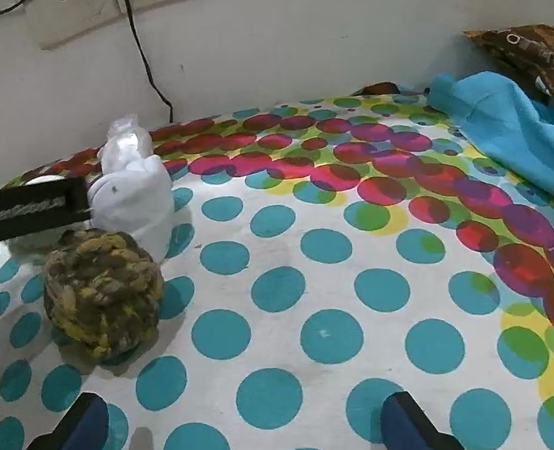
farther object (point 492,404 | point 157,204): Point 157,204
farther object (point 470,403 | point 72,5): Point 72,5
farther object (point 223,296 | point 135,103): Point 135,103
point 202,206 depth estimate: 21.6 cm
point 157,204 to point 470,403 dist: 16.0 cm
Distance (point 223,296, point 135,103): 24.0 cm
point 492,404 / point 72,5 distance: 38.2 cm
